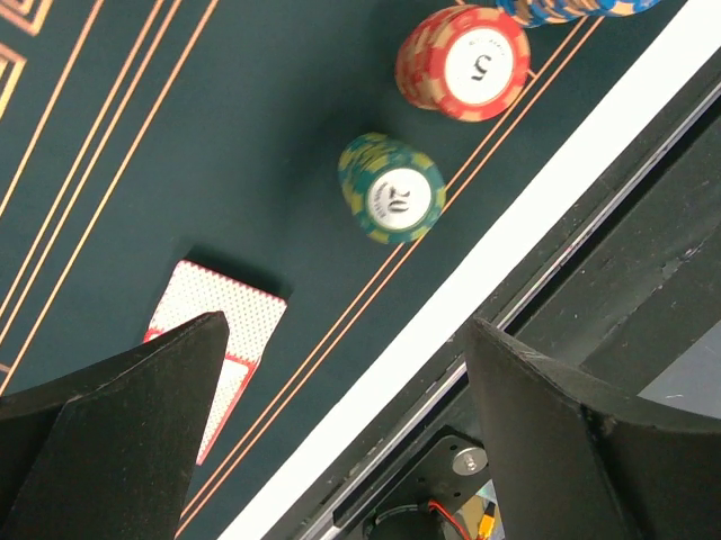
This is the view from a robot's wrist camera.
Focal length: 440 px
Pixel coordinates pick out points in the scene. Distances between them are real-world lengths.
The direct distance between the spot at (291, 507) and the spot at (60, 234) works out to twenty-seven centimetres.
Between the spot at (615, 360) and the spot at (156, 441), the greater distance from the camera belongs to the spot at (615, 360).
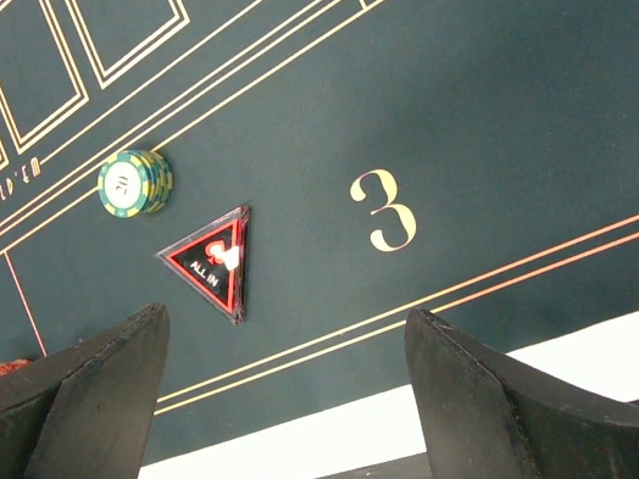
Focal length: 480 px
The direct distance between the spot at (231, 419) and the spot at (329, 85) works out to twenty-one centimetres.
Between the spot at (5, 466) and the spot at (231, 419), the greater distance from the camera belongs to the spot at (231, 419).
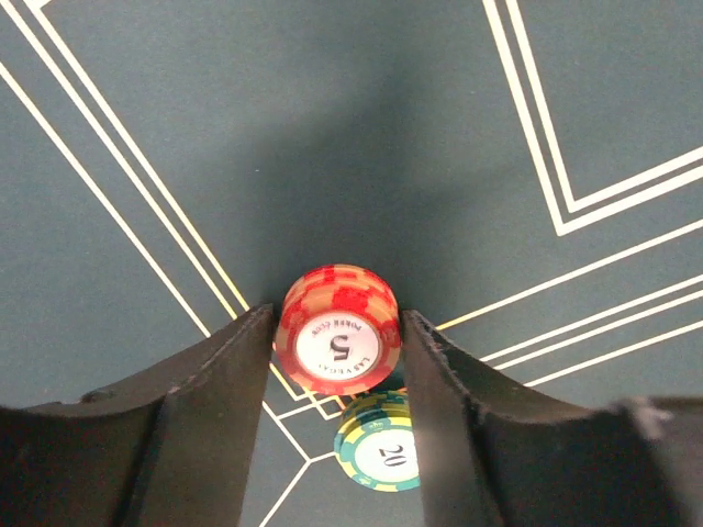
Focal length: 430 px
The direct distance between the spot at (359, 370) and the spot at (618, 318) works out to nine centimetres.
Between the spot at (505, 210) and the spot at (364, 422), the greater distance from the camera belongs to the spot at (364, 422).
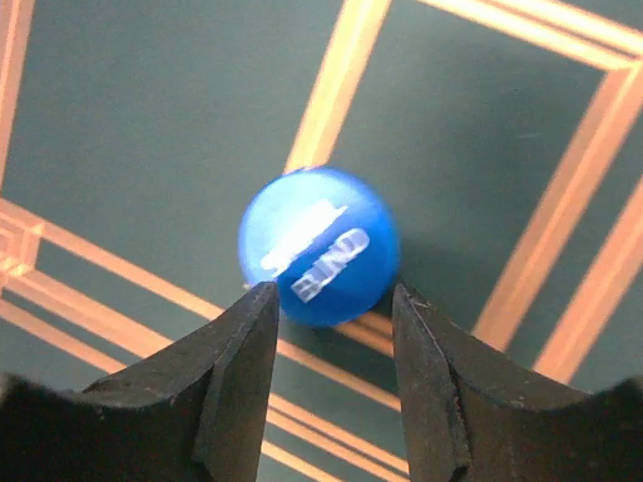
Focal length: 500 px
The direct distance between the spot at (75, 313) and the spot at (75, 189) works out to five centimetres.
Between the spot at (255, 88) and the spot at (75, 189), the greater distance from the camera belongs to the spot at (75, 189).
